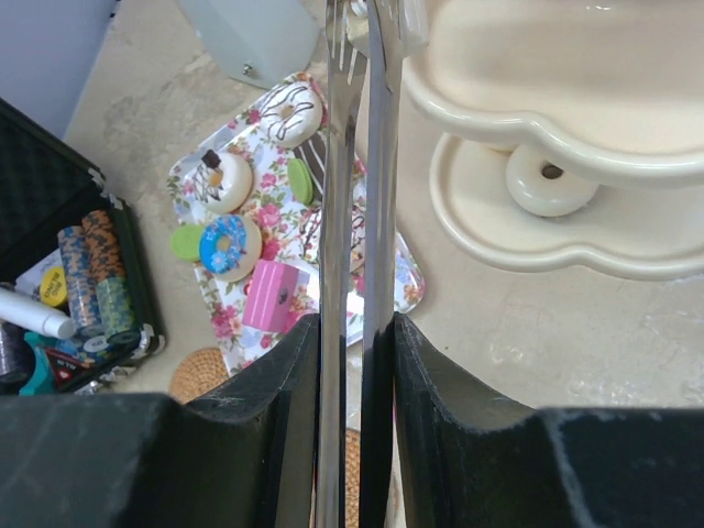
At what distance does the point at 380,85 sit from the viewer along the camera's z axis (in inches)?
5.51

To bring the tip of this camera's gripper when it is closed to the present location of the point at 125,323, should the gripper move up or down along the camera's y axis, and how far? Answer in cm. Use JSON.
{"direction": "down", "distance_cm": 3.9}

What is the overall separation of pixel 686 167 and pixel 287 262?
0.332 metres

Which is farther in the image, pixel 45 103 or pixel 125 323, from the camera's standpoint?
pixel 45 103

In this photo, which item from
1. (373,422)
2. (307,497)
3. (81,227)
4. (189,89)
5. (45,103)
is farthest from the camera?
(45,103)

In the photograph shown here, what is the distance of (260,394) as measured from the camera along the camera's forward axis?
79mm

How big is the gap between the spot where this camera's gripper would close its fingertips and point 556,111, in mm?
163

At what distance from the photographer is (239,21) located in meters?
0.408

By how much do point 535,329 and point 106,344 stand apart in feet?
1.467

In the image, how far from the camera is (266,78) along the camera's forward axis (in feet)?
1.552

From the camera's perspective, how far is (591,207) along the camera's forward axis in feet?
1.099

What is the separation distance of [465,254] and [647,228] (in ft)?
0.445

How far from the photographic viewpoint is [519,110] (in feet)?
0.744

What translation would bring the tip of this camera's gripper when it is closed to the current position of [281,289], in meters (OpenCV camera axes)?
(-0.074, 0.000, 0.259)

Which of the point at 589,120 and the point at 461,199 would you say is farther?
the point at 461,199

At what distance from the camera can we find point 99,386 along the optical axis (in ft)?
1.548

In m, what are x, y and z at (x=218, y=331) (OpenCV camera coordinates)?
(-0.145, 0.062, 0.439)

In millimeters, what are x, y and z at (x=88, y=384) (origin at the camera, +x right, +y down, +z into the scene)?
(-297, 124, 468)

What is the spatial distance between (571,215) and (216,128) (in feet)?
1.338

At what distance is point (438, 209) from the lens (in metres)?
0.375

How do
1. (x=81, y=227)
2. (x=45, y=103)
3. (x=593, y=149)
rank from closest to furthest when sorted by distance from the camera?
(x=593, y=149) → (x=81, y=227) → (x=45, y=103)

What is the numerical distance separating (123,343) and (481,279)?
0.383 m

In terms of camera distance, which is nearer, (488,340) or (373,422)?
(373,422)

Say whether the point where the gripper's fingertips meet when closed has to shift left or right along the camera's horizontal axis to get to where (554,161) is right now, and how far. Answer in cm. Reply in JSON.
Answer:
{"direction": "right", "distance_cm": 10.2}

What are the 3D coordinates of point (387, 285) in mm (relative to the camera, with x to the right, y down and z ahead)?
(8, 4, 130)

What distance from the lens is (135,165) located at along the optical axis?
0.564 metres

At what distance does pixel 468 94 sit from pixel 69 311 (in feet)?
1.739
